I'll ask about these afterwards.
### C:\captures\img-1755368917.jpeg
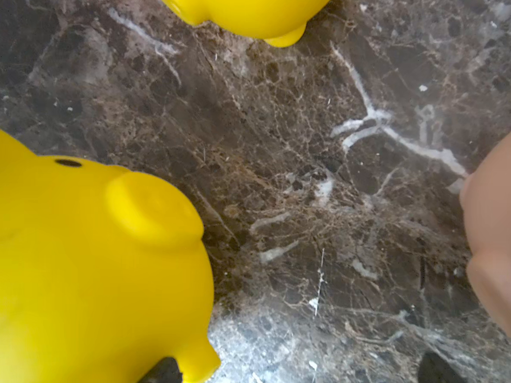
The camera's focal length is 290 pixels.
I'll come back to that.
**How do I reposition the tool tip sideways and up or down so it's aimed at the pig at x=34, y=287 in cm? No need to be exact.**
left: 7; up: 4

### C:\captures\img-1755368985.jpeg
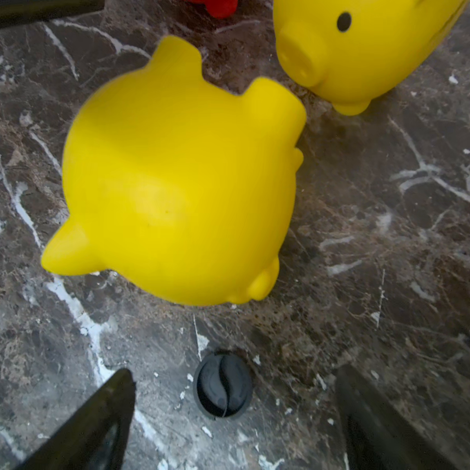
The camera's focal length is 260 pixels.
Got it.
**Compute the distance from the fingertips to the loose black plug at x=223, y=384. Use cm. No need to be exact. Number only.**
8

